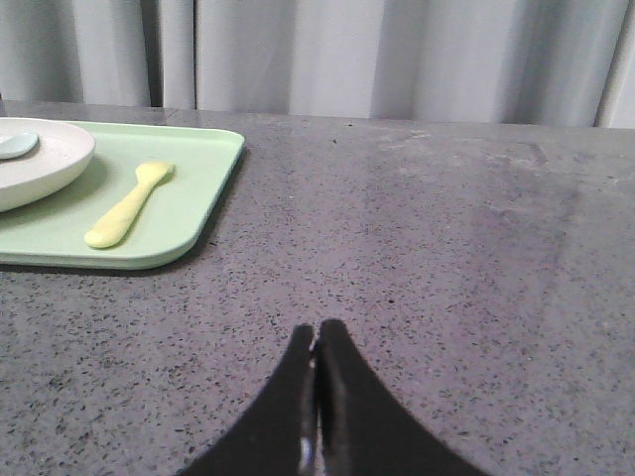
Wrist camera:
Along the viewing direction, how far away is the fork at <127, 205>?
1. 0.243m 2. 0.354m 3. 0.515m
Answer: 2
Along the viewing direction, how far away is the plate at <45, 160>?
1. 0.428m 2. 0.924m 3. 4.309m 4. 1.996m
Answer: 1
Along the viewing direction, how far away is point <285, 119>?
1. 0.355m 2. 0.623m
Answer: 2
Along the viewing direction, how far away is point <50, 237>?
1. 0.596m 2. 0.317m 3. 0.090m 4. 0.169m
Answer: 2
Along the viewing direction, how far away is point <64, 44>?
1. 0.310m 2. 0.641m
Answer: 2
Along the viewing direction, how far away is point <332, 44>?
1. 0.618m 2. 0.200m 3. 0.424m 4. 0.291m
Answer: 1
